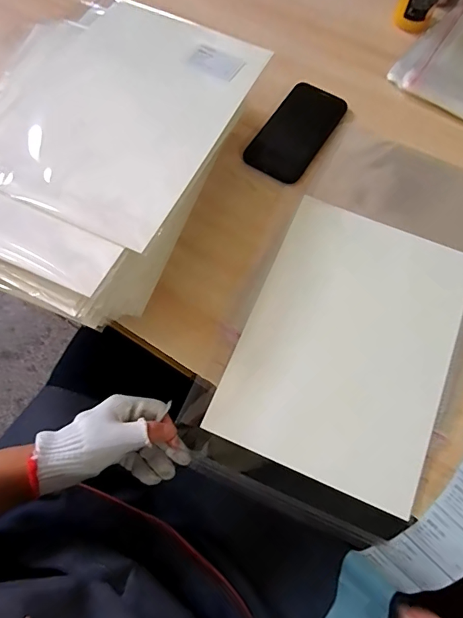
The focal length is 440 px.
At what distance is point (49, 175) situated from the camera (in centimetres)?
43.2

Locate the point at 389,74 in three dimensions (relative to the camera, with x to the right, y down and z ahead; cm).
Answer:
(21.2, -31.4, 59.1)

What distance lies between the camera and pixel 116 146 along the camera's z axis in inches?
17.70

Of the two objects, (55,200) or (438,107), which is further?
(438,107)

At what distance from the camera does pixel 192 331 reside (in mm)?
468

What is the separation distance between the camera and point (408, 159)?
0.55 metres

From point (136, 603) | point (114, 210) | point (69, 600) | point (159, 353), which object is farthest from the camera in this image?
point (159, 353)

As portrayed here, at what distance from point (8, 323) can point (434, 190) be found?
118.8 centimetres

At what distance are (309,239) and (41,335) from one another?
1.03m

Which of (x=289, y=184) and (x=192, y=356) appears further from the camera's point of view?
(x=289, y=184)

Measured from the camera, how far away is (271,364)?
45.5cm

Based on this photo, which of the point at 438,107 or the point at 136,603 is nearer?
the point at 136,603

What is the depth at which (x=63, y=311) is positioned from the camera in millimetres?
391

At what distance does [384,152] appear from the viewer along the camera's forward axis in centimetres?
54.6

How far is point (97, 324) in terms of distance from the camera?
42.6cm

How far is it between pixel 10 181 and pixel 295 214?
11.88 inches

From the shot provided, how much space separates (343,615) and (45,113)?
59.5 centimetres

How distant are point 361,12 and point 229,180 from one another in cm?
37.6

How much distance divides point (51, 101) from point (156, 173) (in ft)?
0.48

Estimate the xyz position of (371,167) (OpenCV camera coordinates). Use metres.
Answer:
(0.170, -0.172, 0.536)

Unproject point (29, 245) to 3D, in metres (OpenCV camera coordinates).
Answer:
(-0.188, -0.059, 0.411)

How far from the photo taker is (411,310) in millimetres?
469

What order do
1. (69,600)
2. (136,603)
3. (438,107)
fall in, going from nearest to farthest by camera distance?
(69,600), (136,603), (438,107)
